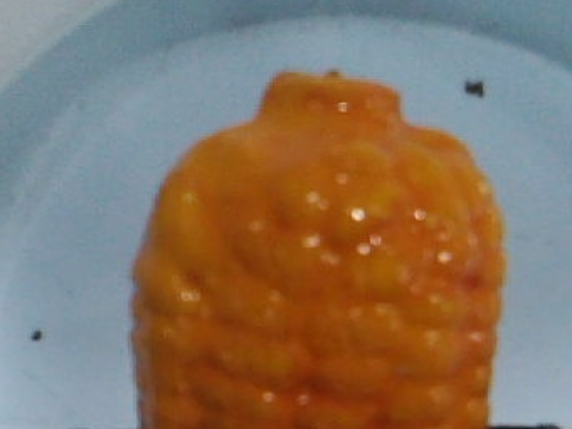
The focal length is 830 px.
Operator: For this image, is the spot at pixel (337, 315) less than 120 millimetres away from the camera?
Robot: Yes.
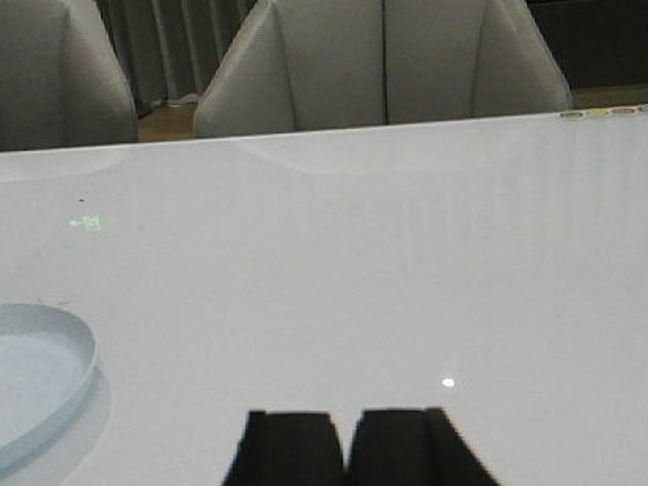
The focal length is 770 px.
Operator: For this image, is the spot at pixel (323, 60) less than 630 millimetres away from the camera?
Robot: No.
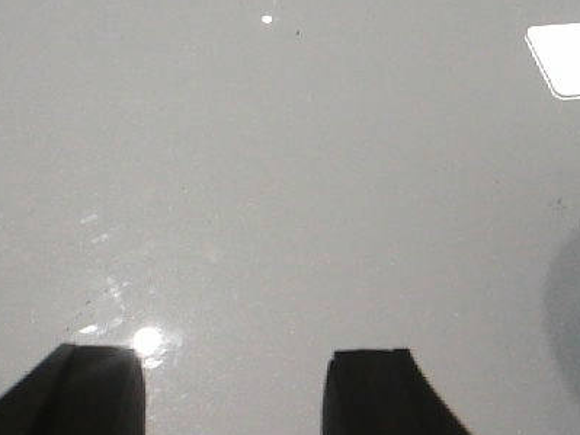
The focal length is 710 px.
Operator: For this image, is the spot at pixel (183, 431) less than 250 millimetres away from the camera?
Robot: No.
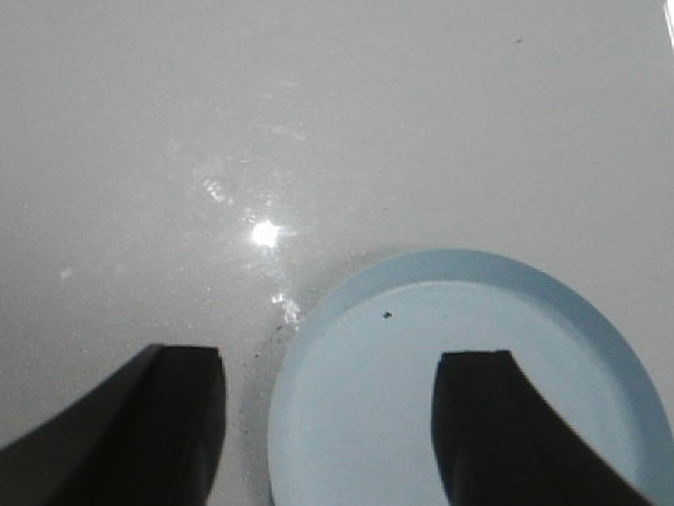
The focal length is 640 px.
Operator: For this image, is the spot at pixel (559, 334) less than 200 millimetres away from the camera?
Robot: No.
